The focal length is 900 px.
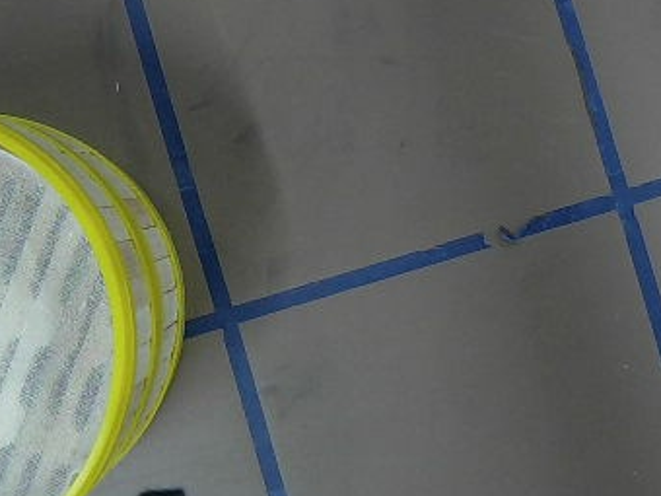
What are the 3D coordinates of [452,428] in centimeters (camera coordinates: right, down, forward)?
(7.0, 10.3, 52.1)

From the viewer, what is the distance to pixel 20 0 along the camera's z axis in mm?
509

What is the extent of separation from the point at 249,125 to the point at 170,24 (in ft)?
0.239

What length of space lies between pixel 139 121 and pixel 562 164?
0.797 feet

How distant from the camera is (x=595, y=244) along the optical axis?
1.678 feet

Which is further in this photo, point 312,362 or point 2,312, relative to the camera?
point 312,362

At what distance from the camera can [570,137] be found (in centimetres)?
50.7

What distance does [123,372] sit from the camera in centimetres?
39.5

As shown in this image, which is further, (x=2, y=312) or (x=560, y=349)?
(x=560, y=349)

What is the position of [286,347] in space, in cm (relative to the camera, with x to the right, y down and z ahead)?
(-2.4, 5.6, 51.9)

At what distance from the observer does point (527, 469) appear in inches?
20.53

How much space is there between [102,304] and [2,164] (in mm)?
79

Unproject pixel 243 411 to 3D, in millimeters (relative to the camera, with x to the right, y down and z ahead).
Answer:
(-48, 92, 522)

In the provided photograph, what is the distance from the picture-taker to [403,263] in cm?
51.5

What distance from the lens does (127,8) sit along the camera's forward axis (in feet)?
1.667

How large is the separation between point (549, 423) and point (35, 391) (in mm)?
277

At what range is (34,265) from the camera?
43.0 cm

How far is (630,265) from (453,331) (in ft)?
0.359

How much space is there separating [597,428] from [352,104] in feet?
0.768

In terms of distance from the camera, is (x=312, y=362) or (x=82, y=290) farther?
(x=312, y=362)

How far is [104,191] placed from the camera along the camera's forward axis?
1.429 ft
